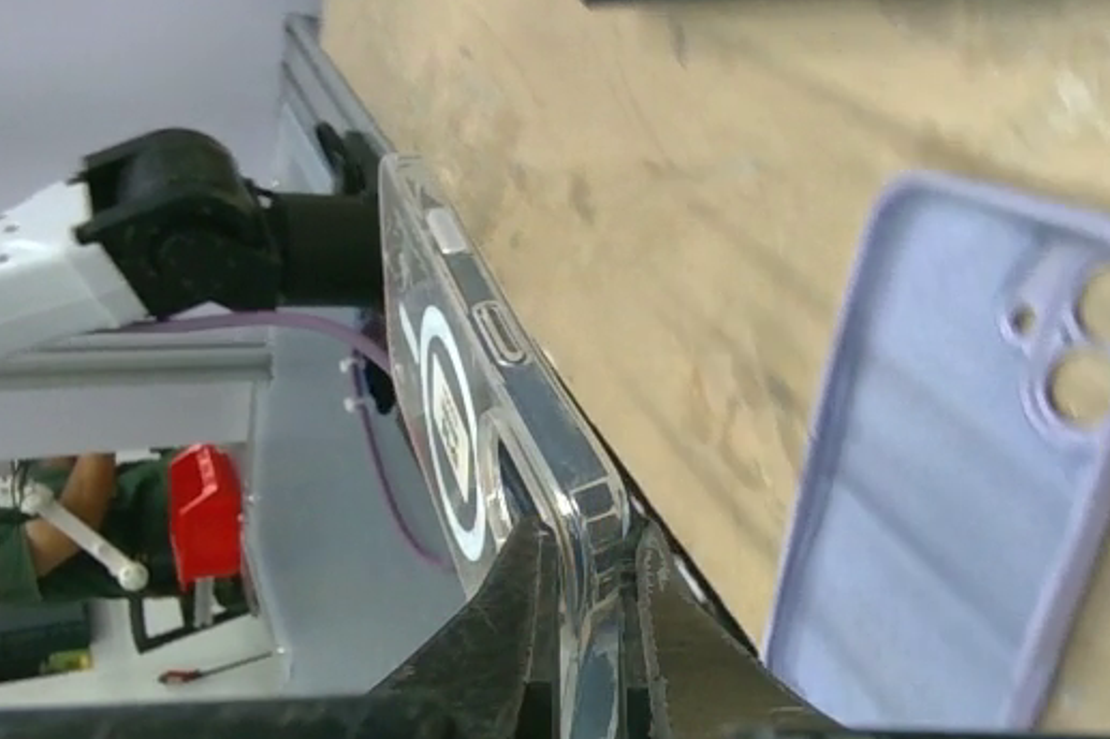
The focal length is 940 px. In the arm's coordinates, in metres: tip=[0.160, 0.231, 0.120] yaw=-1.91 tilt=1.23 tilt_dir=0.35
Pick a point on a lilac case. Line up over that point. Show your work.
Lilac case: pixel (960, 486)
Where the gripper would land: (1017, 543)
Error right in the picture ~ -0.014 m
Error up in the picture ~ 0.011 m
Picture right, in the arm's axes = (cos(yaw), sin(yaw)) = (cos(-1.91), sin(-1.91)) = (-0.333, -0.943)
Picture up, in the arm's axes = (-sin(yaw), cos(yaw)) = (0.943, -0.333)
Move = error right * picture right + error up * picture up = -0.014 * (-0.333, -0.943) + 0.011 * (0.943, -0.333) = (0.015, 0.010) m
New position = tip + move = (0.160, 0.231) + (0.015, 0.010) = (0.175, 0.241) m
Length of the move = sqrt(0.015**2 + 0.010**2) = 0.018 m
Lined up before moving (within 0.02 m)? 0.018 < 0.02, so yes
